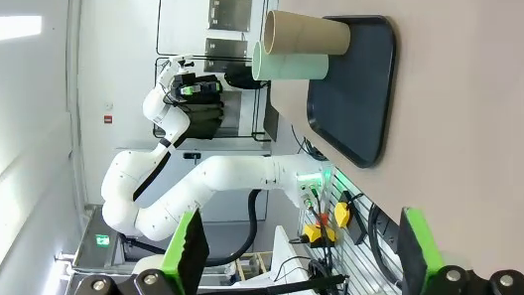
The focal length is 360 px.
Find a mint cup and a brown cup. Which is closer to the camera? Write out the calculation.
Mint cup: pixel (294, 66), depth ~ 75.0 cm
Brown cup: pixel (289, 32), depth ~ 63.6 cm
Comparison: 63.6 < 75.0
Closer: brown cup
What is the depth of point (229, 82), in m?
4.26
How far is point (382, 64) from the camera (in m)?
0.58
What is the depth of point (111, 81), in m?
4.07
